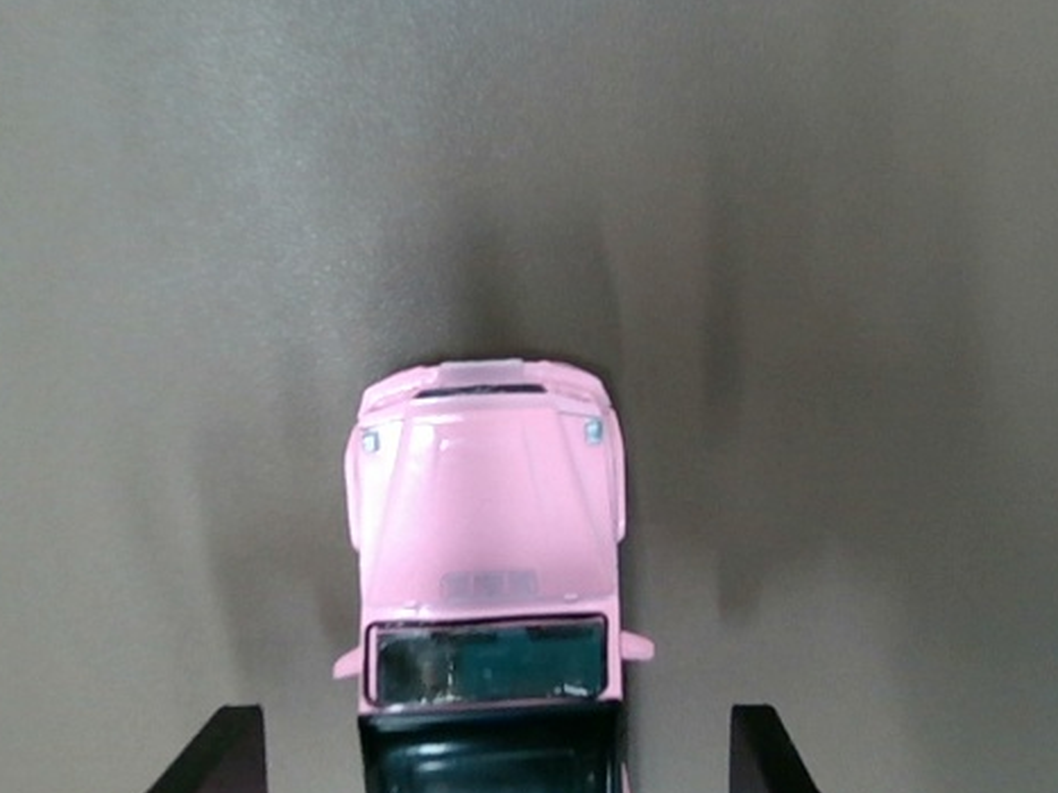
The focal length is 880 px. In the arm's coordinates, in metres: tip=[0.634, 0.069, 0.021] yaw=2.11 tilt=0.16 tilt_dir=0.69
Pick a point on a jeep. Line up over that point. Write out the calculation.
Jeep: pixel (490, 529)
Going straight down, the gripper lands at: (498, 731)
Gap right in the picture ≈ 0.001 m
Gap up in the picture ≈ 0.046 m
Picture right, in the arm's axes = (cos(yaw), sin(yaw)) = (cos(2.11), sin(2.11)) = (-0.513, 0.858)
Picture up, in the arm's axes = (-sin(yaw), cos(yaw)) = (-0.858, -0.513)
Move = gap right × picture right + gap up × picture up = 0.001 × (-0.513, 0.858) + 0.046 × (-0.858, -0.513) = (-0.040, -0.023) m
Target = tip + move = (0.634, 0.069) + (-0.040, -0.023) = (0.594, 0.046) m
Length of the move = √((-0.040)² + (-0.023)²) = 0.046 m
Lined up before moving (within 0.02 m)? 0.046 ≥ 0.02, so no
